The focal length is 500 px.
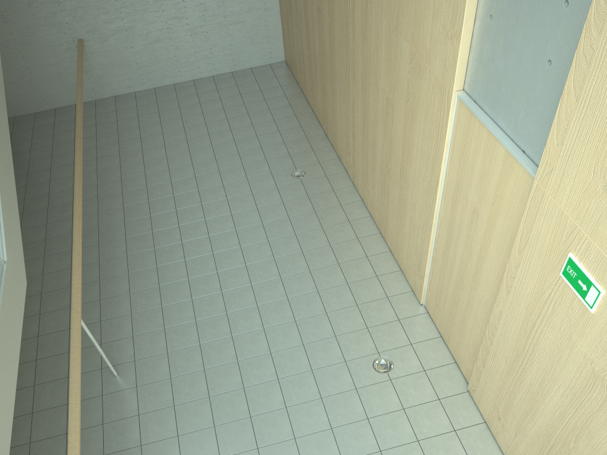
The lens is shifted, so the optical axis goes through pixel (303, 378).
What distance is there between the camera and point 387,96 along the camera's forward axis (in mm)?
4457

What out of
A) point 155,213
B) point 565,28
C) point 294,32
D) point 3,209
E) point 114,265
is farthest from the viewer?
point 294,32

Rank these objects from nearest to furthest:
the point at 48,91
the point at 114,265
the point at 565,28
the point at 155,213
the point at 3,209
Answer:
the point at 565,28
the point at 3,209
the point at 114,265
the point at 155,213
the point at 48,91

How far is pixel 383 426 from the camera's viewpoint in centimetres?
425

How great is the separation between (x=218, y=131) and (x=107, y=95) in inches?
93.3

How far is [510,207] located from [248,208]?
12.3ft

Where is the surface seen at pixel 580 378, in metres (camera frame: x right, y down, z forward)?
(1.53, 0.00, 2.78)

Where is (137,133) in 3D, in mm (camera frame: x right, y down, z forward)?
(-2449, -3604, 7417)

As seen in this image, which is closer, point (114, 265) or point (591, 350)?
point (591, 350)

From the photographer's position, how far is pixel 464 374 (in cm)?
444

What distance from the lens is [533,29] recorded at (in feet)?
8.38

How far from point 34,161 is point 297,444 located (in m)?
6.06

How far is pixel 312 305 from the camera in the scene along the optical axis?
5.12 meters

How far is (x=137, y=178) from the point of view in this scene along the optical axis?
673 cm

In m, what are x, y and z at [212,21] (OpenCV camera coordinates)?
(-1.39, -5.47, 7.71)

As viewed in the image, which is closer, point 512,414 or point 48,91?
point 512,414

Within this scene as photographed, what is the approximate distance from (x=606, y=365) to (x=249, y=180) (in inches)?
203

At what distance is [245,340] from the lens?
4.93 metres

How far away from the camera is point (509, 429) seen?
3790mm

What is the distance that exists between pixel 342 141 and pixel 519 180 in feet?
12.7

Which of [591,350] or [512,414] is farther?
[512,414]

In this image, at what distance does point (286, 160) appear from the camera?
6686 millimetres

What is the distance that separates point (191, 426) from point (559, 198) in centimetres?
323
